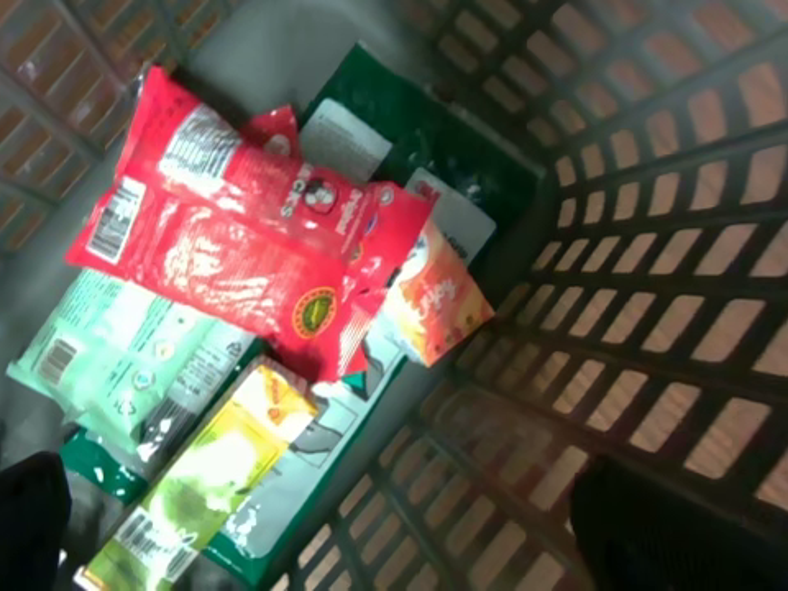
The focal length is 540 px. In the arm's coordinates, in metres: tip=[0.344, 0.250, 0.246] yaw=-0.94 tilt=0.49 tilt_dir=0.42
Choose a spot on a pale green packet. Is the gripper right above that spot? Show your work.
Pale green packet: at (117, 342)
Where the gripper would land: (274, 374)
Gap right in the image ≈ -0.084 m
Gap up in the image ≈ 0.012 m
Image right, in the arm's axes = (cos(yaw), sin(yaw)) = (cos(-0.94), sin(-0.94)) = (0.590, -0.808)
Image up, in the arm's axes = (-sin(yaw), cos(yaw)) = (0.808, 0.590)
Move = gap right × image right + gap up × image up = -0.084 × (0.590, -0.808) + 0.012 × (0.808, 0.590) = (-0.040, 0.075) m
Target = tip + move = (0.344, 0.250) + (-0.040, 0.075) = (0.304, 0.325) m
Length of the move = √((-0.040)² + 0.075²) = 0.085 m
Lined up (within 0.02 m)? 0.085 ≥ 0.02, so no
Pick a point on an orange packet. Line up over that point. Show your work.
Orange packet: at (437, 309)
Where the gripper would land: (274, 374)
Gap right in the image ≈ 0.089 m
Gap up in the image ≈ 0.033 m
Image right, in the arm's axes = (cos(yaw), sin(yaw)) = (cos(-0.94), sin(-0.94)) = (0.590, -0.808)
Image up, in the arm's axes = (-sin(yaw), cos(yaw)) = (0.808, 0.590)
Move = gap right × image right + gap up × image up = 0.089 × (0.590, -0.808) + 0.033 × (0.808, 0.590) = (0.079, -0.052) m
Target = tip + move = (0.344, 0.250) + (0.079, -0.052) = (0.423, 0.198) m
Length of the move = √(0.079² + (-0.052)²) = 0.095 m
Lined up already (within 0.02 m)? 0.095 ≥ 0.02, so no
